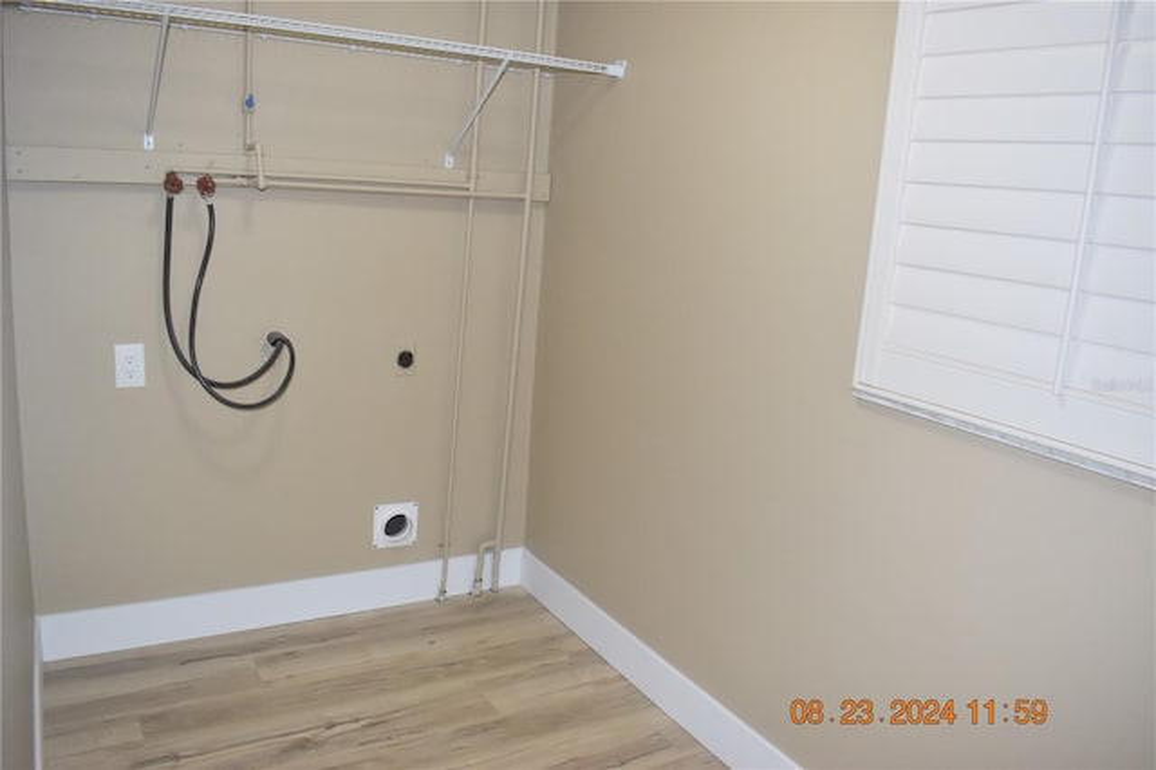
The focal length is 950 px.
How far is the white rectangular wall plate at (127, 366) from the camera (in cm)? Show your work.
Endpoints: (129, 343), (129, 388)
Actual span: about 12.4 cm
Apparent span = 388 - 343 = 45 px
Depth = focal length * actual span / apparent span = 950 * 12.4 / 45 = 261.8 cm
